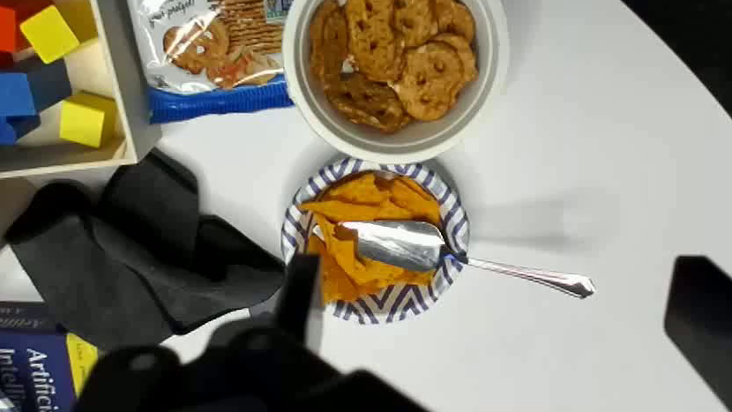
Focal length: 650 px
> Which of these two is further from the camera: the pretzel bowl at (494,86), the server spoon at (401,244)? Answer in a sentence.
The server spoon, it's more distant.
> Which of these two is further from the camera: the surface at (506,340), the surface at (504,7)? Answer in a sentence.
The surface at (506,340), it's more distant.
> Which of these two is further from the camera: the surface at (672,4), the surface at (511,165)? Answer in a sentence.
The surface at (672,4), it's more distant.
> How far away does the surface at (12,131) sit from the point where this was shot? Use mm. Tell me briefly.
About 474 mm from the camera.
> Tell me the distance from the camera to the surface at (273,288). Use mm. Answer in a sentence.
I'd say 541 mm.
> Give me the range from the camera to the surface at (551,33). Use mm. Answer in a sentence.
The camera is 483 mm from the surface at (551,33).
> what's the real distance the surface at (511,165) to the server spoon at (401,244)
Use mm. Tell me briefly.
111 mm
